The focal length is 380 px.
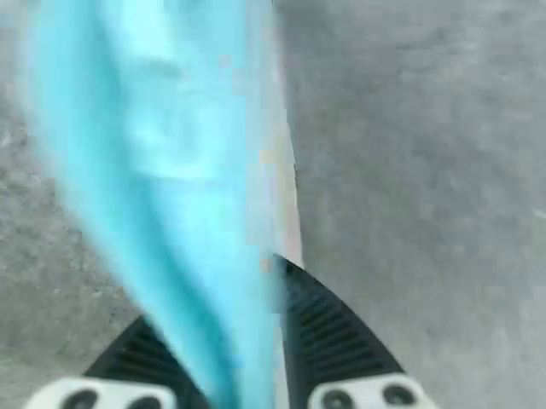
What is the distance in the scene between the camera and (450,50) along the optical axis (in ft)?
0.645

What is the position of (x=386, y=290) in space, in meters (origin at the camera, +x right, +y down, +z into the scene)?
(0.070, 0.058, 0.257)

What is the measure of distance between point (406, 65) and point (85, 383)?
0.625 feet

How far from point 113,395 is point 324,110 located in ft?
0.531

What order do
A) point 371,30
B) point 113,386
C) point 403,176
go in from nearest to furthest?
point 113,386 < point 371,30 < point 403,176

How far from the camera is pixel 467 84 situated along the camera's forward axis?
0.206m

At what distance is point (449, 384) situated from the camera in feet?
1.005

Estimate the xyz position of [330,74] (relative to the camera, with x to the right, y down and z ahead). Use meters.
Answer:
(0.025, -0.065, 0.192)

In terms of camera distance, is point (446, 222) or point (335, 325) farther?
point (446, 222)

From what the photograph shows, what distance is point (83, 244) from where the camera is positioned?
213mm

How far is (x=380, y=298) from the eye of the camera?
0.851ft

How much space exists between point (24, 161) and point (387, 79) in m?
0.186

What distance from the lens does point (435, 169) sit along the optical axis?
225mm

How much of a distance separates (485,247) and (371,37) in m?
0.157

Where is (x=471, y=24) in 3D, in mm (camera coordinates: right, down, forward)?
(95, -90, 192)

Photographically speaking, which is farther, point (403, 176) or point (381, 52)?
point (403, 176)

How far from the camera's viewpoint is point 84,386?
7.3cm

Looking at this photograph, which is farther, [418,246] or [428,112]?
[418,246]

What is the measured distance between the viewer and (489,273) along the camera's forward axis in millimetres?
264

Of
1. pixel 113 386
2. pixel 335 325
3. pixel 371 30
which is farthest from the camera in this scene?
pixel 371 30

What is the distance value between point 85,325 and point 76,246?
2.16 inches

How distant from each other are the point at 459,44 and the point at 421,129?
45 mm

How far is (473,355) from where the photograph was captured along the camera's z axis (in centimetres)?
29.8
